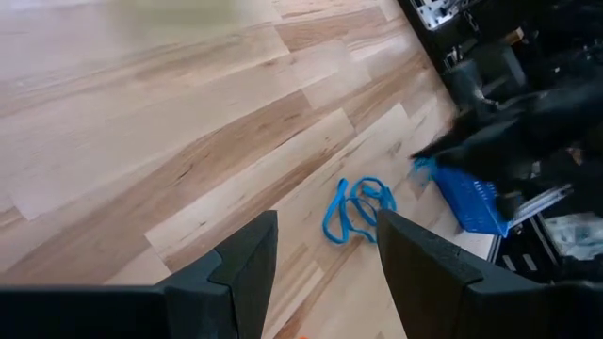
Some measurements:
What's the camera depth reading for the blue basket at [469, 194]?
~0.467 metres
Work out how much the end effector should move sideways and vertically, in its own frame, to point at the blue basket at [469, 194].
0.245 metres to the right, 0.137 metres down
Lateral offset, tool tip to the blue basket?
0.245 metres to the right
